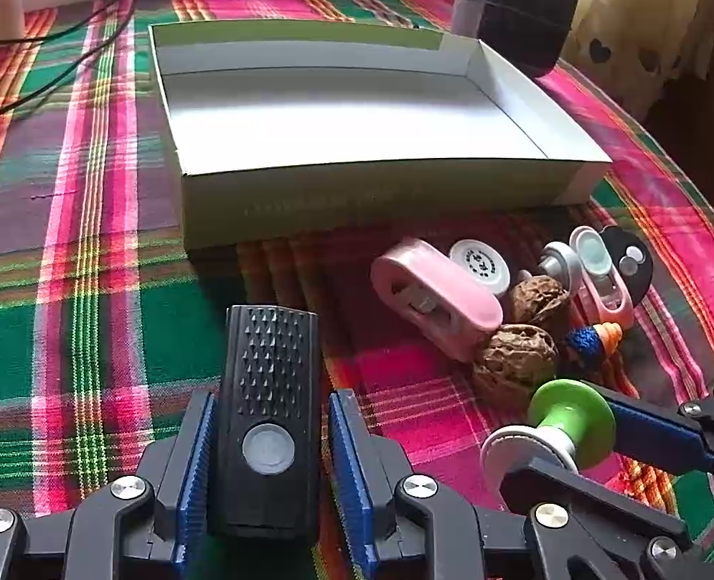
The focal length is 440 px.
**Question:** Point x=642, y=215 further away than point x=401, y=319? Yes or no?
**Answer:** yes

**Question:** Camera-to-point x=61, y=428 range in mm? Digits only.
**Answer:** 104

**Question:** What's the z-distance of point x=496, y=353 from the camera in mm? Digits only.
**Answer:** 140

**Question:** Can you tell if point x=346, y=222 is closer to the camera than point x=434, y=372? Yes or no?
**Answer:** no

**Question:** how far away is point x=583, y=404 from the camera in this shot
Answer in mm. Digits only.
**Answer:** 118

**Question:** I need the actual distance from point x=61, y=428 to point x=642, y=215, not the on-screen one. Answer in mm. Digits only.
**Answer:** 359

